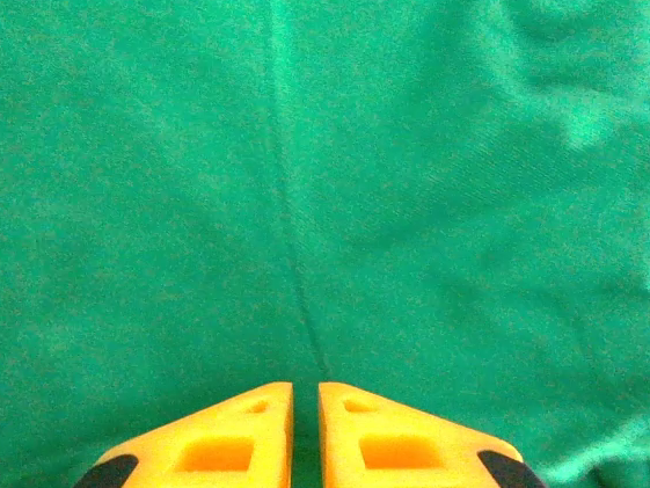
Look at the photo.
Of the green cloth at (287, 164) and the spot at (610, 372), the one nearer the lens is the green cloth at (287, 164).
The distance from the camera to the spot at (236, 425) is 71 millimeters.
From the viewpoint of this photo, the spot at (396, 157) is 114 millimeters away.
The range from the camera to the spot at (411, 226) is 117 millimeters.
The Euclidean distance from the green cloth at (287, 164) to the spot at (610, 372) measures 102 millimeters.
